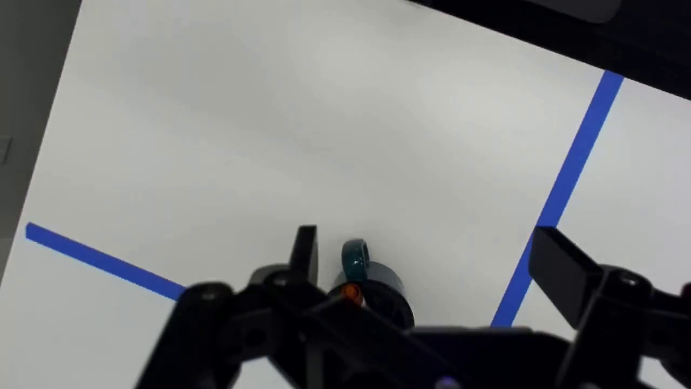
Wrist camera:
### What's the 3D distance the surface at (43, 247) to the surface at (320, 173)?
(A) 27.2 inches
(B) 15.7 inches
B

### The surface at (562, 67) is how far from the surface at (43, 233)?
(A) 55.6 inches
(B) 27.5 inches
B

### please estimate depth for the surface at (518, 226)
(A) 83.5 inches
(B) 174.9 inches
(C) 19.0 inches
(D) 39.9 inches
C

